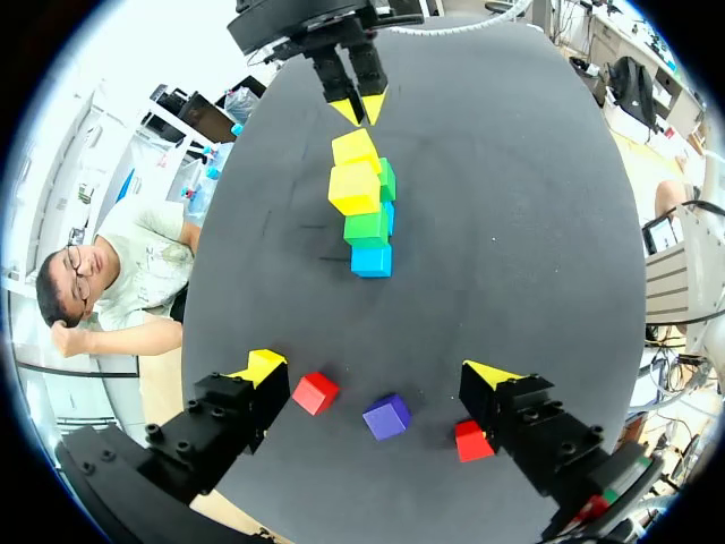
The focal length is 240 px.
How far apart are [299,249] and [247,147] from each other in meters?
0.27

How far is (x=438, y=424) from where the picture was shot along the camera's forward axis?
0.19m

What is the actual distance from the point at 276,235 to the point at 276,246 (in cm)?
1.6

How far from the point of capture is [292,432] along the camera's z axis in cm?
23.0

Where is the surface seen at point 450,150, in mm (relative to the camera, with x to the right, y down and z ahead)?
(88, -145, 235)

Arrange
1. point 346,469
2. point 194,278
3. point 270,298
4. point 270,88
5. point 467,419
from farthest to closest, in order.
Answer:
point 270,88
point 194,278
point 270,298
point 346,469
point 467,419

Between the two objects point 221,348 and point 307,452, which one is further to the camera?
point 221,348

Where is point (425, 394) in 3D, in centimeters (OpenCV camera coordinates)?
(4.8, 10.9, 19.8)

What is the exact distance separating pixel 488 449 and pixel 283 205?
13.90 inches

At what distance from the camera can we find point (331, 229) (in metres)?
0.26

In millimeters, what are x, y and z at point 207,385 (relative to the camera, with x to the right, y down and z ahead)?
(-57, 37, 61)

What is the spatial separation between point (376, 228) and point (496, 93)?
28.8cm

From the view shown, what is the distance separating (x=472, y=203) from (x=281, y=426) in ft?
1.10

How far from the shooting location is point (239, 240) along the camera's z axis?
12.09 inches

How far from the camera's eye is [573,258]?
0.572 feet

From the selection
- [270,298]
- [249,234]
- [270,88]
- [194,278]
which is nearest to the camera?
[270,298]

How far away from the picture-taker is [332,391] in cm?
21.3

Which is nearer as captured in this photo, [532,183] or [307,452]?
[532,183]

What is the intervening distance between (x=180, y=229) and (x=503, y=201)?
77.5 centimetres

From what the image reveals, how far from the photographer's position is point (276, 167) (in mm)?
313

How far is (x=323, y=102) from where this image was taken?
319 millimetres

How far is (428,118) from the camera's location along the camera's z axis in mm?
251
